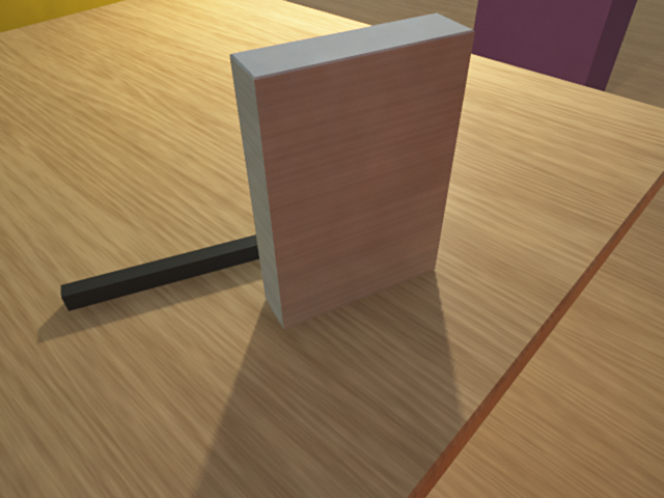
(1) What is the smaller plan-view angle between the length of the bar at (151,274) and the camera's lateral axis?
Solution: 22 degrees
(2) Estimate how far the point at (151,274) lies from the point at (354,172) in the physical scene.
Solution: 153 millimetres
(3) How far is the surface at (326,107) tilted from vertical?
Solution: 0 degrees
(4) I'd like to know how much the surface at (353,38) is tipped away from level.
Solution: 0 degrees
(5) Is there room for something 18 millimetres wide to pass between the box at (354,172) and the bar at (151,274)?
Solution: yes
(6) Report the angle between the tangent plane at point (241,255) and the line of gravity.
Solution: 1 degree
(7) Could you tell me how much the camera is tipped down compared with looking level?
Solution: 42 degrees
